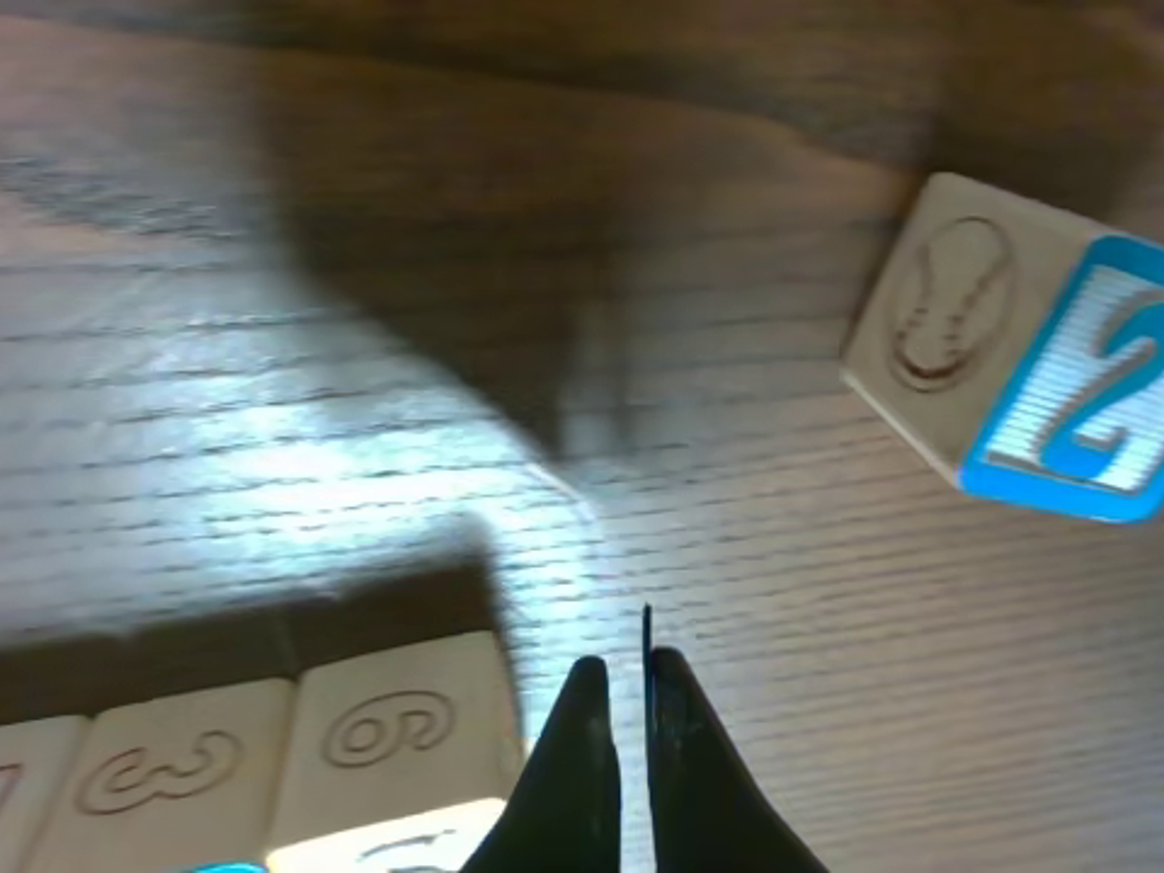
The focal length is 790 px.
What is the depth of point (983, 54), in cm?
9.4
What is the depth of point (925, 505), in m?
0.126
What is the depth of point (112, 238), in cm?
8.6
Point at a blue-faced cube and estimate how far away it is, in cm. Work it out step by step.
Location: (1058, 352)
Edge pixels: (1011, 500), (1109, 228)
Apparent span = √((1109 - 1011)² + (500 - 228)²) = 289 px
Physical span ≈ 3.0 cm
Distance from the camera = focal length · physical span / apparent span = 790 · 3.0 / 289 = 8.2 cm
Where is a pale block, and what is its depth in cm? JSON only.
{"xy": [163, 811], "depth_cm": 9.9}
